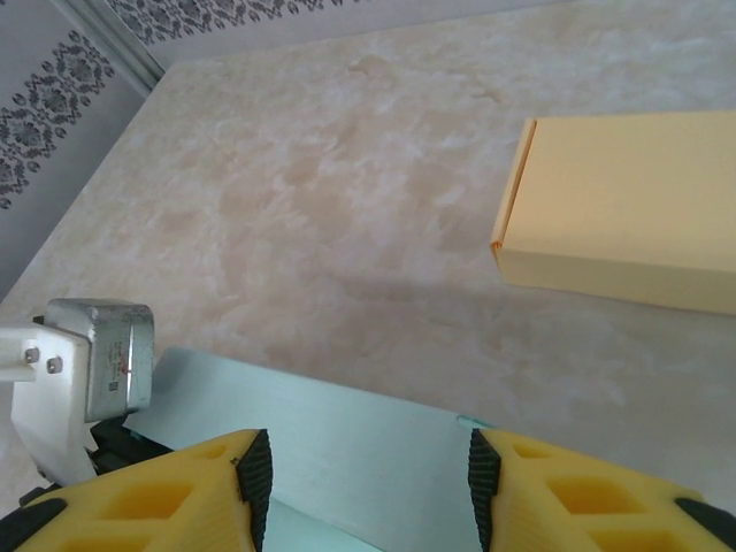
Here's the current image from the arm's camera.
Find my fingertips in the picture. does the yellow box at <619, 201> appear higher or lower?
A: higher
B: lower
A

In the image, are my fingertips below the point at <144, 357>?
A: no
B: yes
B

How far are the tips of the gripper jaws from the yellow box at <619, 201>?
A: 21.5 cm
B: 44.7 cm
A

